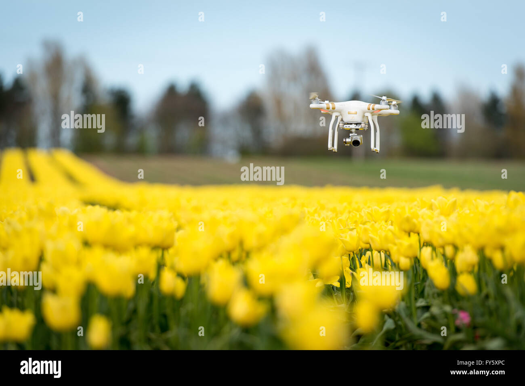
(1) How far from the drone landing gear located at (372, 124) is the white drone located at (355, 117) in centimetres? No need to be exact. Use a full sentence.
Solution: The white drone located at (355, 117) and the drone landing gear located at (372, 124) sit about 7 centimetres from each other.
